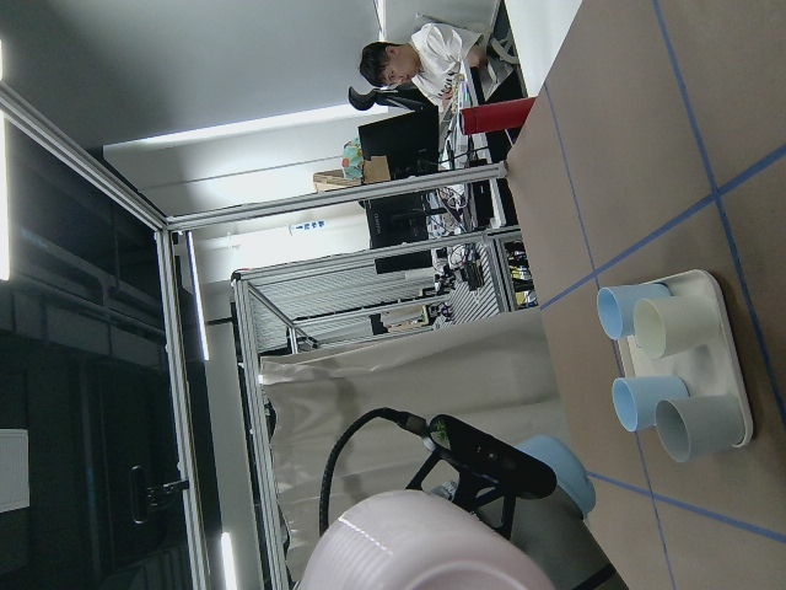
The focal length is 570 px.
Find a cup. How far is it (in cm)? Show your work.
Pixel: (636, 396)
Edges: (649, 376), (652, 424)
Apparent size = sqrt((652 - 649)^2 + (424 - 376)^2) = 48 px
True size ≈ 6.9 cm
Depth = focal length * true size / apparent size = 570 * 6.9 / 48 = 81.9 cm
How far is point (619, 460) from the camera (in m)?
1.096
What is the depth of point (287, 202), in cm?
148.3
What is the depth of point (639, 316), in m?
0.729
